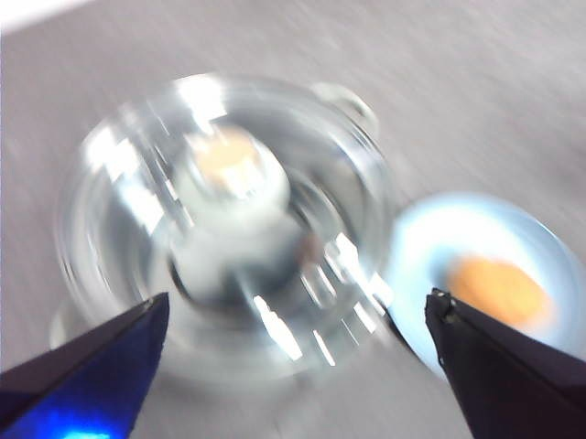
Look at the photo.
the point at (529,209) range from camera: 465 mm
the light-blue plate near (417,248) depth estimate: 431 mm
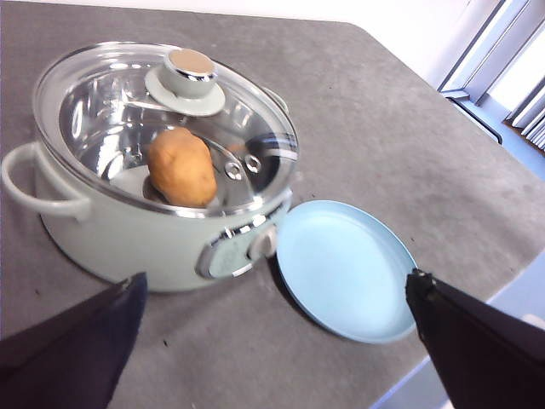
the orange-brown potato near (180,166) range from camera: 369 mm
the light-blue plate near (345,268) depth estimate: 486 mm
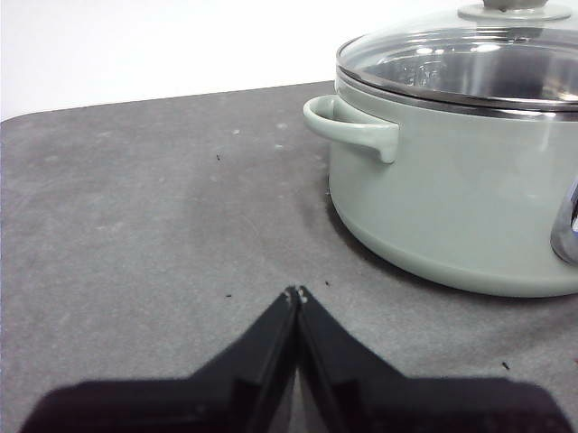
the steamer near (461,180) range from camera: 226 mm
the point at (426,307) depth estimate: 277 mm
